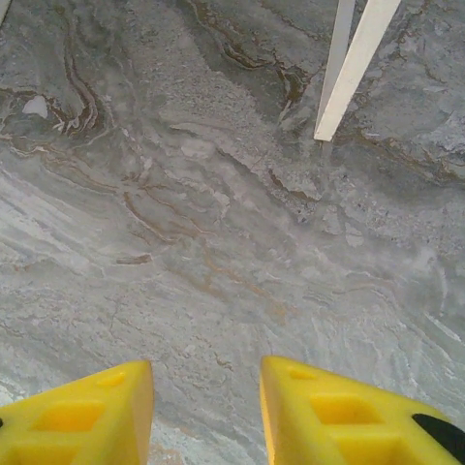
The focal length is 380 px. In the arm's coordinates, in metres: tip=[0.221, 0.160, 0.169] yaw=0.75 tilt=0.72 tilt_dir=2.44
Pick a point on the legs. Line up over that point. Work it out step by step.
Legs: pixel (356, 58)
Spot straight below the gripper: (231, 354)
Gap right in the image ≈ 0.069 m
Gap up in the image ≈ 0.138 m
Image right, in the arm's axes = (cos(yaw), sin(yaw)) = (cos(0.75), sin(0.75)) = (0.732, 0.682)
Image up, in the arm's axes = (-sin(yaw), cos(yaw)) = (-0.682, 0.732)
Move = gap right × image right + gap up × image up = 0.069 × (0.732, 0.682) + 0.138 × (-0.682, 0.732) = (-0.044, 0.148) m
Target = tip + move = (0.221, 0.160) + (-0.044, 0.148) = (0.177, 0.308) m
Distance to move = √((-0.044)² + 0.148²) = 0.154 m
Lined up already (within 0.02 m)? 0.154 ≥ 0.02, so no
